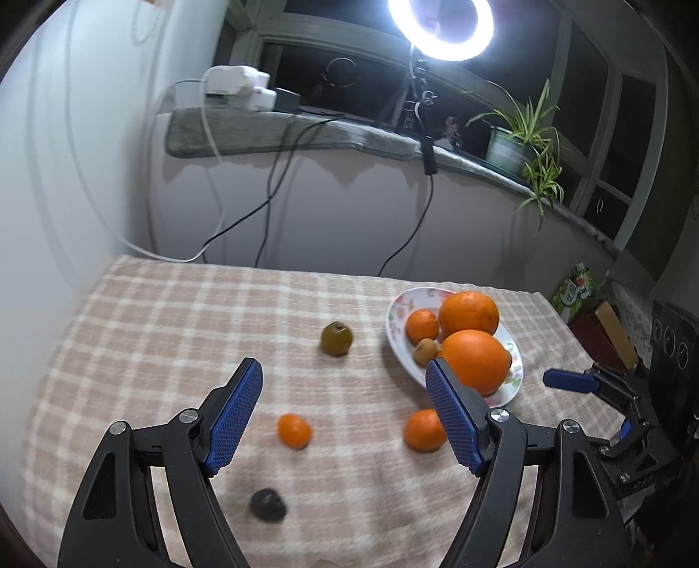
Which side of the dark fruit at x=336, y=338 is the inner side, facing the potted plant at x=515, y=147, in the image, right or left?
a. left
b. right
b
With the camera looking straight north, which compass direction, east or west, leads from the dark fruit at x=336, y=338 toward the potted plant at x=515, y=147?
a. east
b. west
a
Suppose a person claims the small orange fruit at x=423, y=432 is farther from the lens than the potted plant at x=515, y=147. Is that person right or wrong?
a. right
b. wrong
b
